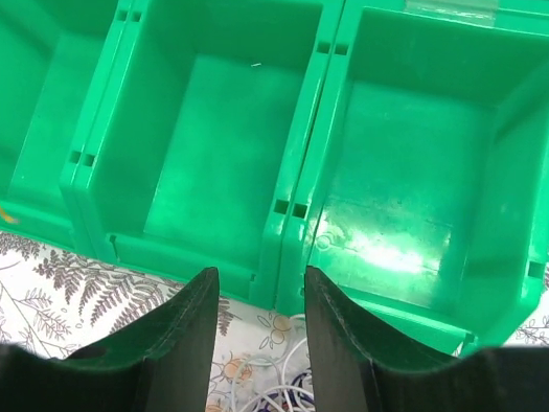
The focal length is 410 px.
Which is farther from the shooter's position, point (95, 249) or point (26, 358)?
point (95, 249)

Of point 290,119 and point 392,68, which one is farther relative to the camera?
point 290,119

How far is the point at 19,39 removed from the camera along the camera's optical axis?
0.985 ft

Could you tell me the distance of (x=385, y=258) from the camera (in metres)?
0.273

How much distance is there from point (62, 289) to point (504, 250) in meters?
0.293

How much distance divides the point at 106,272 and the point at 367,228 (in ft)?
0.624

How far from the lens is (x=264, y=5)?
0.792ft

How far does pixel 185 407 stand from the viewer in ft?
0.281

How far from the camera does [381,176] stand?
28.2cm

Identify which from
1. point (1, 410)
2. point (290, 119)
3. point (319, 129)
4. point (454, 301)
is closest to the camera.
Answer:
point (1, 410)

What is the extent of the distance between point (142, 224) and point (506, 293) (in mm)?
228

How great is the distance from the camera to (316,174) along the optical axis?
0.209 m

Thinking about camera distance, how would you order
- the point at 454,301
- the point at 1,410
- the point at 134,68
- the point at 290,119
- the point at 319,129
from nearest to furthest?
the point at 1,410 < the point at 319,129 < the point at 134,68 < the point at 454,301 < the point at 290,119

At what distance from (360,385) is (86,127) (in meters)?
0.220

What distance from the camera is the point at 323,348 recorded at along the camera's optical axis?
10.0 centimetres

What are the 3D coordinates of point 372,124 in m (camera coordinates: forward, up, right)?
(0.290, 0.056, 0.068)

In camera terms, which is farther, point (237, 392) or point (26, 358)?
point (237, 392)

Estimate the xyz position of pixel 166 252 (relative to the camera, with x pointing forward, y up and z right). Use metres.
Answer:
(0.247, -0.028, -0.065)

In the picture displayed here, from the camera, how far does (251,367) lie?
27.1 cm

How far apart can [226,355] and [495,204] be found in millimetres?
194

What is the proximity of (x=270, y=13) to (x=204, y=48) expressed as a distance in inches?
3.08

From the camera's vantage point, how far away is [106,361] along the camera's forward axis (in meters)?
0.065

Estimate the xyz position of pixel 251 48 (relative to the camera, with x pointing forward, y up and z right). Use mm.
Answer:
(290, 109, -16)
